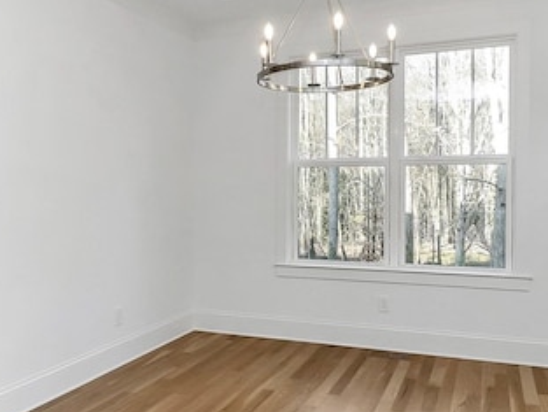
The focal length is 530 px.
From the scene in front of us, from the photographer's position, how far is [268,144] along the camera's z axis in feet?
15.0

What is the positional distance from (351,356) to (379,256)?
83 cm

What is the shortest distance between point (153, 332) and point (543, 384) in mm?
2844

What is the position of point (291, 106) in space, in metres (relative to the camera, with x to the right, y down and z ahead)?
(0.15, -0.87, 4.57)

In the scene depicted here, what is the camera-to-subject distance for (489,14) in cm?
389

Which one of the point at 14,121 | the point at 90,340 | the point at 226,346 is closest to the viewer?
the point at 14,121

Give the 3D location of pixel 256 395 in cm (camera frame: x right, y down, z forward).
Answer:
(-11, 118, 336)

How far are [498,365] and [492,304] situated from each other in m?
0.43

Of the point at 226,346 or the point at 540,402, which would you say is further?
the point at 226,346

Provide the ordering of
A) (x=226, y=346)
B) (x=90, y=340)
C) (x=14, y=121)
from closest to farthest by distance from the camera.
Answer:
(x=14, y=121), (x=90, y=340), (x=226, y=346)

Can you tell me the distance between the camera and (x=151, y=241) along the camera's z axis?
4.28 m

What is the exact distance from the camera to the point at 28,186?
10.3 ft

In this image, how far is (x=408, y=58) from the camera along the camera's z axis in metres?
4.23

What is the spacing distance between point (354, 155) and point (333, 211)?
1.68ft

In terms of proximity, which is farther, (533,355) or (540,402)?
(533,355)

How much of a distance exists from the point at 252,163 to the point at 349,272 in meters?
1.25

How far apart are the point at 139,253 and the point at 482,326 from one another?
2.66m

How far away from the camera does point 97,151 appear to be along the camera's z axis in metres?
3.69

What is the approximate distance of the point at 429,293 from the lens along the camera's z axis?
13.5ft

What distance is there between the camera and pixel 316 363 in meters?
3.93

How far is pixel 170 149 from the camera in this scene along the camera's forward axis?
4510mm

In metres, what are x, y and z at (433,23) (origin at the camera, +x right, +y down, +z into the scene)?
(1.23, -1.41, 4.05)

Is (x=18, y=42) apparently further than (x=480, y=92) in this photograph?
No
